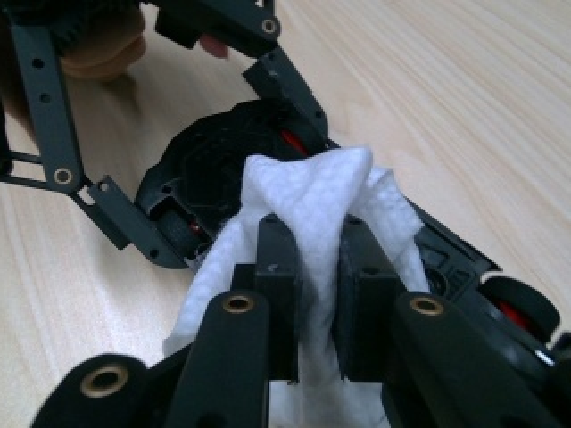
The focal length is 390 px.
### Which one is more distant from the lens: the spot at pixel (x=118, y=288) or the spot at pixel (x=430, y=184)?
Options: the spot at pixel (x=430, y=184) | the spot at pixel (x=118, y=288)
the spot at pixel (x=430, y=184)

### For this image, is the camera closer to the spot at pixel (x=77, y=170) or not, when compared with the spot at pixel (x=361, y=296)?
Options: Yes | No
No

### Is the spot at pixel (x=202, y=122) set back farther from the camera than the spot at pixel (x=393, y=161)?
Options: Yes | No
No

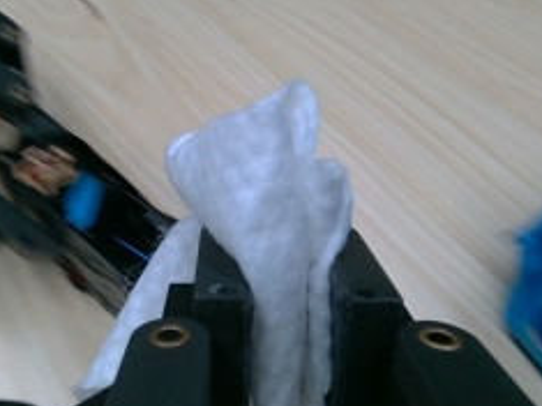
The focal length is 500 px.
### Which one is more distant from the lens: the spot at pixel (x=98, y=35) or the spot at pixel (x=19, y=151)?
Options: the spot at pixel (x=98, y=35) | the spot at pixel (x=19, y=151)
the spot at pixel (x=98, y=35)

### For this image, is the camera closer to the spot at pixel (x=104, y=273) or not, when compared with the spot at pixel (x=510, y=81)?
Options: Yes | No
Yes

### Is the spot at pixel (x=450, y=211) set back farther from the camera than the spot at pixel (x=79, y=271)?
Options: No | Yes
Yes

